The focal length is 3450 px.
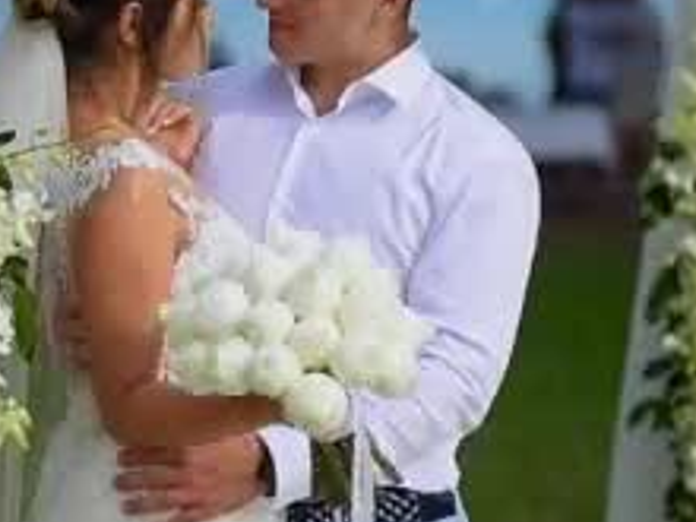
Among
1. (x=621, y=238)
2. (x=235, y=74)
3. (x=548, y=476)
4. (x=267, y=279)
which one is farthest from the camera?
(x=621, y=238)

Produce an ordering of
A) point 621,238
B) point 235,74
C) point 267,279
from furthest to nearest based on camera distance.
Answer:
1. point 621,238
2. point 235,74
3. point 267,279

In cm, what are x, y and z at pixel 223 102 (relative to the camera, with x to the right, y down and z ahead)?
(-15, -19, 413)

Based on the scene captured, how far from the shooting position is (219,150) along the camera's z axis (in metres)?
4.07

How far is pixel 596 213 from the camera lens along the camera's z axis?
16.1 metres

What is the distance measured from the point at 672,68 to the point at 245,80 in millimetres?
2198

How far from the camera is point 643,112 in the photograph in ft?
56.1

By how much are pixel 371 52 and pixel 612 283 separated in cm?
1036

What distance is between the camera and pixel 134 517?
3853 mm

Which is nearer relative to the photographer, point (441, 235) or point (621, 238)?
point (441, 235)

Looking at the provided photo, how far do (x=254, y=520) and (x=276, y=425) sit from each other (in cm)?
13

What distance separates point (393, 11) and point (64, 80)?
0.40 m

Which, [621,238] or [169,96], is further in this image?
[621,238]

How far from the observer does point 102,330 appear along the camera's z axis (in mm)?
3773

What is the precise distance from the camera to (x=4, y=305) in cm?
366

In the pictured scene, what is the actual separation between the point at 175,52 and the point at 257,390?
53cm

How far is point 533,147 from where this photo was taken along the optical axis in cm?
1680

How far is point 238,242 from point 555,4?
13.8 metres

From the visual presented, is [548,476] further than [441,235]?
Yes

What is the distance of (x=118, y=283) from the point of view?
376cm

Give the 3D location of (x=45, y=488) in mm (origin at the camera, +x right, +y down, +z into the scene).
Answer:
(-344, 260, 3939)

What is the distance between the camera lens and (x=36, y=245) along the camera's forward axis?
392 centimetres

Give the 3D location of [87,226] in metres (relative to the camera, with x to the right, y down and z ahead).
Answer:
(-0.29, -0.04, 3.79)
